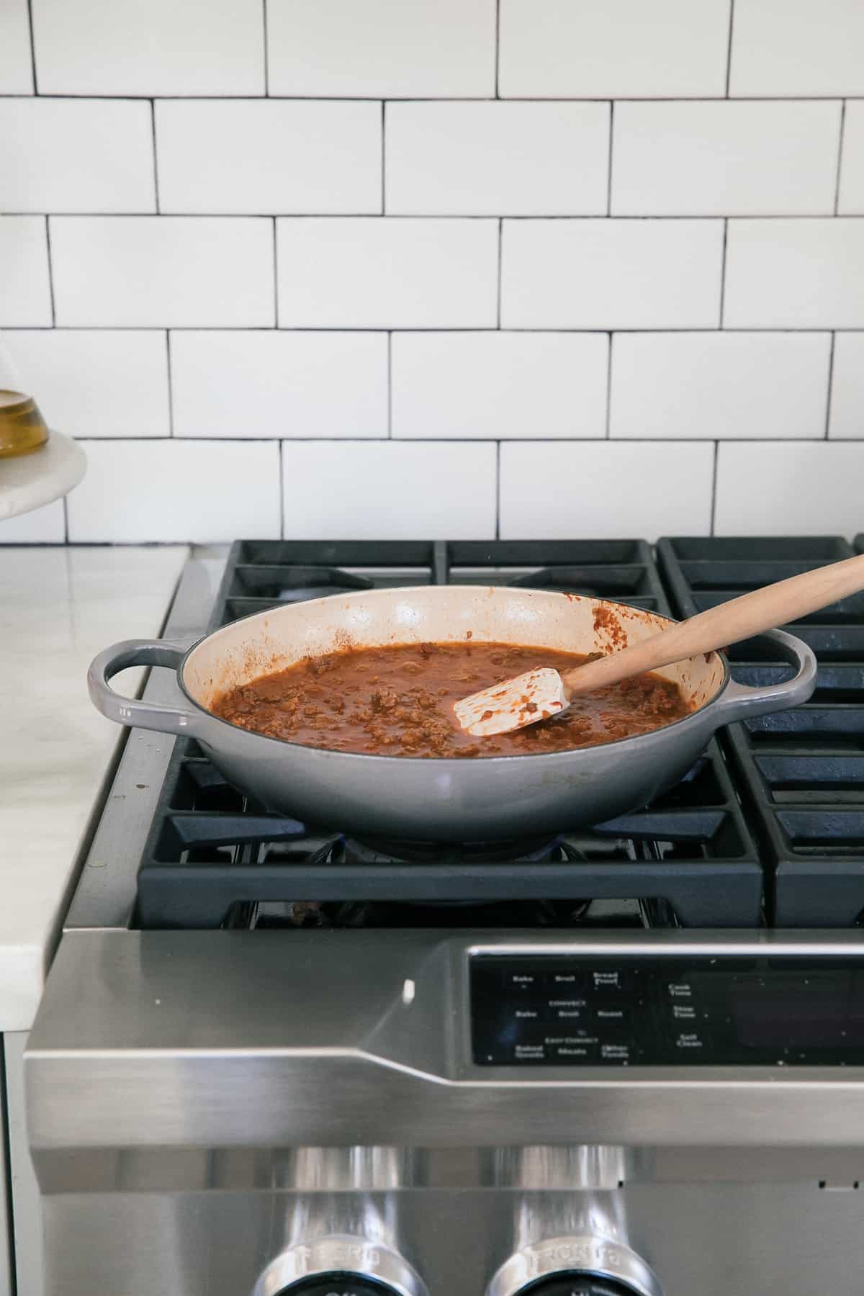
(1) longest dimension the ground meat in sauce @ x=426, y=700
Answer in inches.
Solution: The true length of the ground meat in sauce @ x=426, y=700, not its pixel size, is 10.6 in.
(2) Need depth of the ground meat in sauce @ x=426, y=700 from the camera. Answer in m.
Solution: The distance from the camera to the ground meat in sauce @ x=426, y=700 is 1.179 m.
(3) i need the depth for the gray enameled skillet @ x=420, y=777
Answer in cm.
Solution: From where the picture was taken, the gray enameled skillet @ x=420, y=777 is about 101.3 cm away.
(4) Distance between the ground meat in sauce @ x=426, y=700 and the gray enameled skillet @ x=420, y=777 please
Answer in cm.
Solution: Measured point to point, the ground meat in sauce @ x=426, y=700 and the gray enameled skillet @ x=420, y=777 are 16.9 cm apart.
